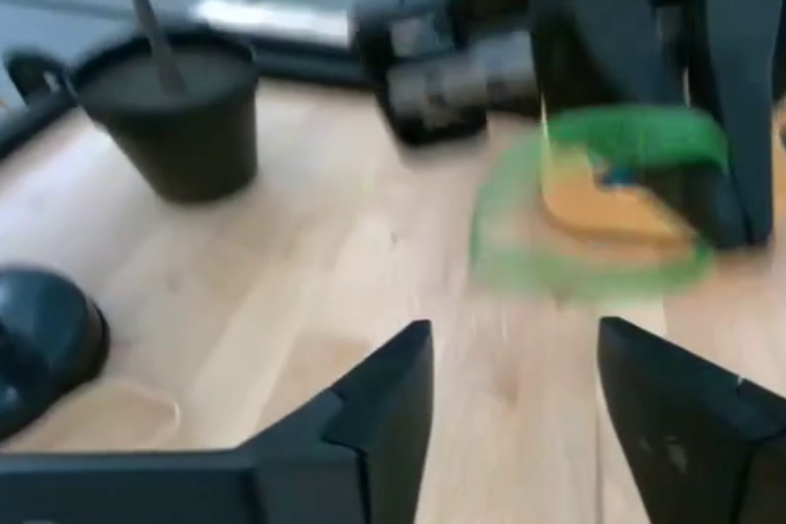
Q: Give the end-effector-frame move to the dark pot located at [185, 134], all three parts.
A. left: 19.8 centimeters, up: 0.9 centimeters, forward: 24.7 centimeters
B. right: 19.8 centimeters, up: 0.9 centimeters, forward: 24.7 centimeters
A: A.
